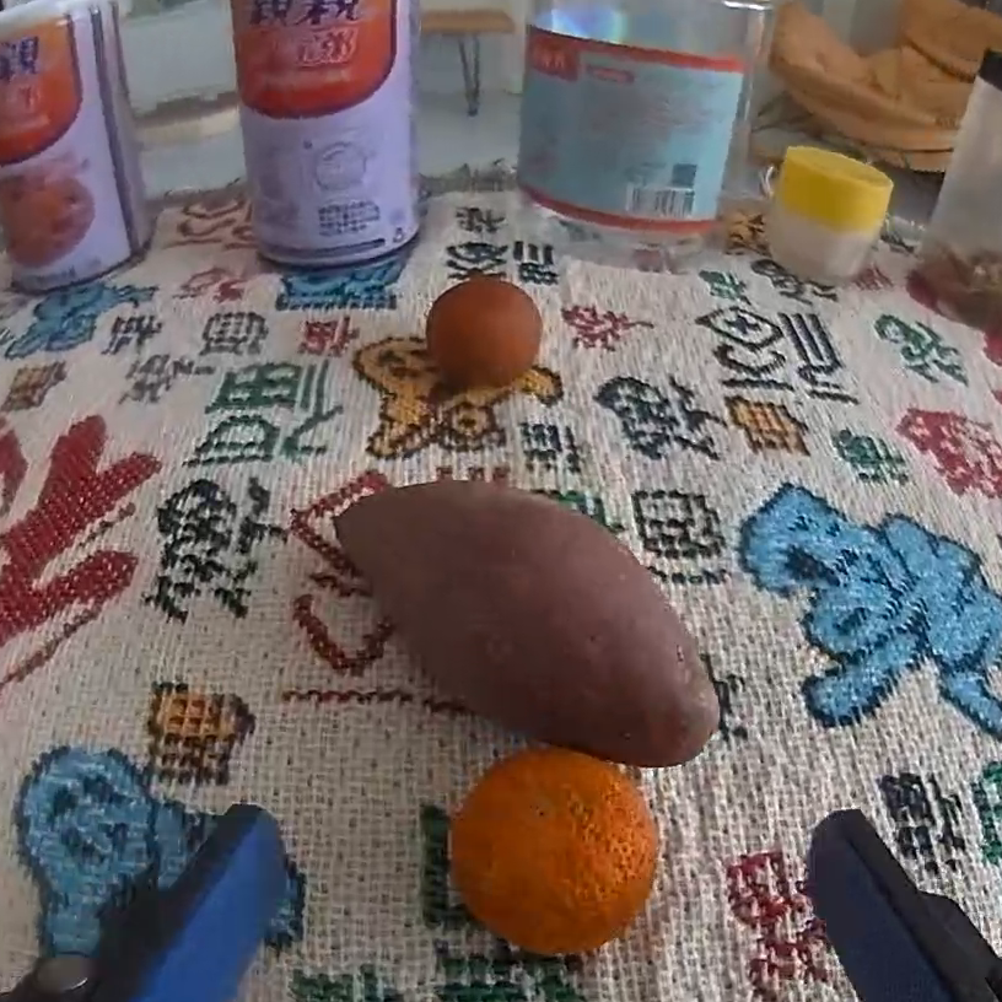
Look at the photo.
Would a camera move just long enough to touch the small brown round fruit at (485, 334) be too short to touch the brown sweet potato?
no
To shift a digital zoom from framing the yellow-lidded cup to framing the small orange at (555, 856), which horizontal direction must the view pan in the image, right or left?
left
If the yellow-lidded cup and the brown sweet potato swapped places, would the yellow-lidded cup look bigger to the camera afterward?
yes
I want a half-size crop that includes the yellow-lidded cup. Which half do I discard, right or left?
left
A robot must accept the correct claim about distance to the camera. Which does it accept: the yellow-lidded cup is nearer or the small orange at (555, 856) is nearer?
the small orange is nearer
